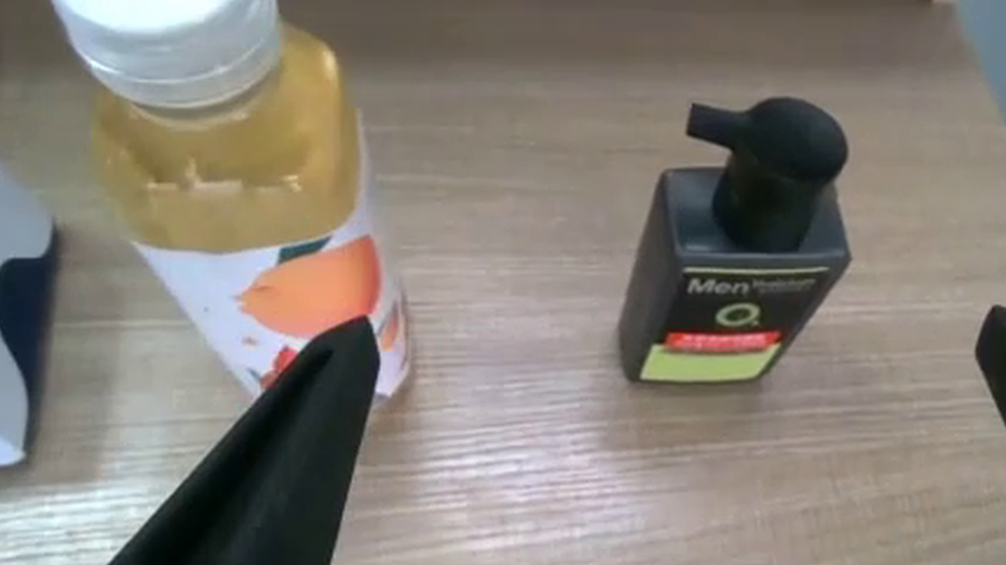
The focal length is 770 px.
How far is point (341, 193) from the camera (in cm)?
19.5
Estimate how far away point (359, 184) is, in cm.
20.5
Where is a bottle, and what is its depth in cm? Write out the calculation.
Position in the image: (233, 167)
Edges: (117, 205), (361, 137)
Span in pixels = √((361 - 117)² + (205 - 137)²) = 253 px
Real span ≈ 5.9 cm
Depth = focal length × real span / span in pixels = 770 × 5.9 / 253 = 18.0 cm
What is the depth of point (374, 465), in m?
0.301
